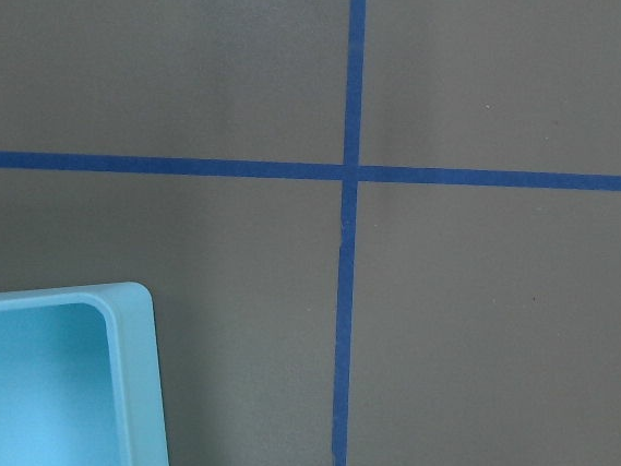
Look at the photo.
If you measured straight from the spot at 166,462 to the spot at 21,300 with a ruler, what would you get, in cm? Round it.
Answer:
About 16 cm
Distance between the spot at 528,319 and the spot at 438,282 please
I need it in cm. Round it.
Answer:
About 7 cm
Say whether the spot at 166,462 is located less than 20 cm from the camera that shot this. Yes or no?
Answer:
No
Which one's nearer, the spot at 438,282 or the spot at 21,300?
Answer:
The spot at 21,300
